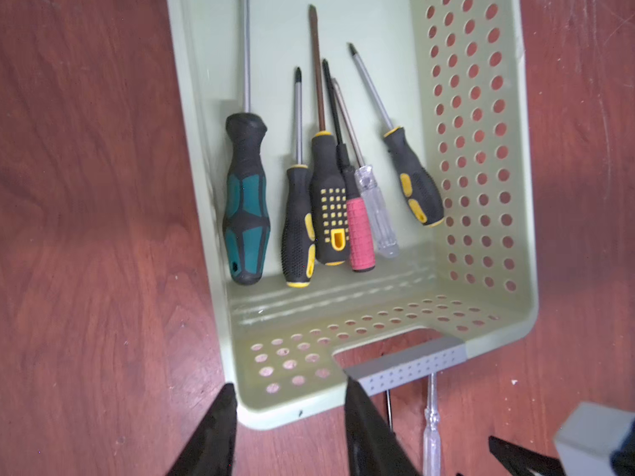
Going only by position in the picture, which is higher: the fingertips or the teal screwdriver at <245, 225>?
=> The teal screwdriver at <245, 225>.
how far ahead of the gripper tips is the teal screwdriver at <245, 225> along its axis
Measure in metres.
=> 0.102 meters.
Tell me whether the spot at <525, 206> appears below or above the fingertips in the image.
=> Above.
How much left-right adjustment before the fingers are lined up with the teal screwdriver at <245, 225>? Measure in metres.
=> Left by 0.032 meters.
